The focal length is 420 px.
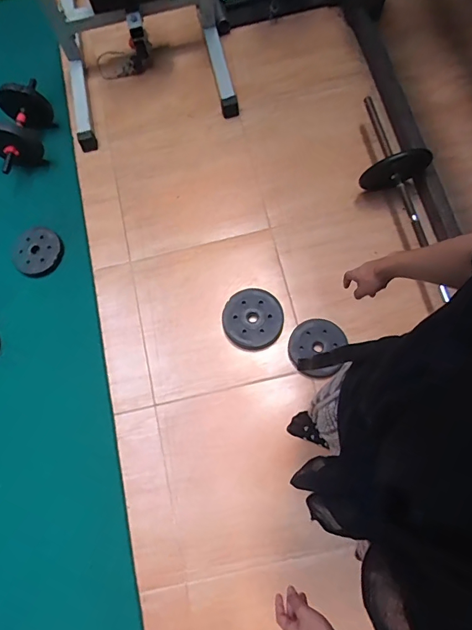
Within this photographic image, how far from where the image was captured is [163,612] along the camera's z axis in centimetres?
110.7

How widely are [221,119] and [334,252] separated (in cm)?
63.7

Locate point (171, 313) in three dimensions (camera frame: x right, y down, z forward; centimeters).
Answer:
(-20.6, -0.3, 133.4)

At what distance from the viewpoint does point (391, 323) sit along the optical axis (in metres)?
1.252

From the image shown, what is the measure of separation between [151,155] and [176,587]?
1.368 metres

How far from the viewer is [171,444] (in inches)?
49.03

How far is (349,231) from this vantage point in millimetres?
1373

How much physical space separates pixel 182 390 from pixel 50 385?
1.309 feet

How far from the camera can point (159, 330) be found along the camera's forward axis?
1326 millimetres

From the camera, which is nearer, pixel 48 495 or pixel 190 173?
pixel 48 495

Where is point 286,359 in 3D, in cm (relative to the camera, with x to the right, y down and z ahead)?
(15.2, 13.5, 126.8)

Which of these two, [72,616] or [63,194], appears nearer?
[72,616]

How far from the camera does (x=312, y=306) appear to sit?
51.10 inches

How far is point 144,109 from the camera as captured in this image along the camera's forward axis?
1.545 metres

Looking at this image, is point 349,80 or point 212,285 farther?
point 349,80

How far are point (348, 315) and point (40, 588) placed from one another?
115.2cm

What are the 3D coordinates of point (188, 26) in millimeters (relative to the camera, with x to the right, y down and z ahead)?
(-177, -1075, 1580)

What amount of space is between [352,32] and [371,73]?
18.1cm

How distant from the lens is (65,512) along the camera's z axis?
1.157 m

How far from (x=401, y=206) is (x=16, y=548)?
4.941ft

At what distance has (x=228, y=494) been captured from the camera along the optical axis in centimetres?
120.1
